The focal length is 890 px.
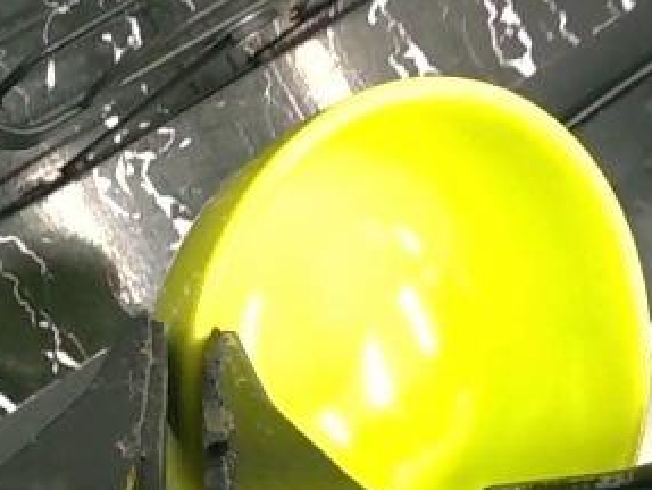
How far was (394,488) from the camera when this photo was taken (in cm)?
8.0

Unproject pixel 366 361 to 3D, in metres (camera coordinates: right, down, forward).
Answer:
(0.009, 0.026, 0.201)

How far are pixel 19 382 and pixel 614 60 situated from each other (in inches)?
15.03

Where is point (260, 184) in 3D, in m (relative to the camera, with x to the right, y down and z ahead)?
(-0.011, -0.010, 0.141)

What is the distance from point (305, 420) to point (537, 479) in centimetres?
11.2

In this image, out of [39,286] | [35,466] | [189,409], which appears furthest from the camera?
[39,286]

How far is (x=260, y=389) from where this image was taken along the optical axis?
113mm

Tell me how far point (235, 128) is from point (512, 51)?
0.565 feet

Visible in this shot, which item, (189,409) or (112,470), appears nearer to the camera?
(112,470)

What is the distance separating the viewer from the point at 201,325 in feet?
0.445

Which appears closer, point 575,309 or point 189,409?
point 189,409

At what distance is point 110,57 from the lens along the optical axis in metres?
0.408

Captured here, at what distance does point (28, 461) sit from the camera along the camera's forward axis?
0.274 ft

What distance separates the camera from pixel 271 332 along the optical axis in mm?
186

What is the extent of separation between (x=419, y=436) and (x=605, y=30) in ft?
1.310

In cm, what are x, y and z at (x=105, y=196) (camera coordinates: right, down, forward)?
(-10.3, -2.3, 40.5)

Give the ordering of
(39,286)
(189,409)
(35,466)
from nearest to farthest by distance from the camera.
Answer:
1. (35,466)
2. (189,409)
3. (39,286)

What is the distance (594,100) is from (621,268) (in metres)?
0.368

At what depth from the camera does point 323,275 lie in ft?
0.630

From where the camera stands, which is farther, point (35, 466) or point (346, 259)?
point (346, 259)

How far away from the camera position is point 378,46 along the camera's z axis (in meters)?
0.471

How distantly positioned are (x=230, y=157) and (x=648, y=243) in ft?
0.847

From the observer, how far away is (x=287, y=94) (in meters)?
0.448
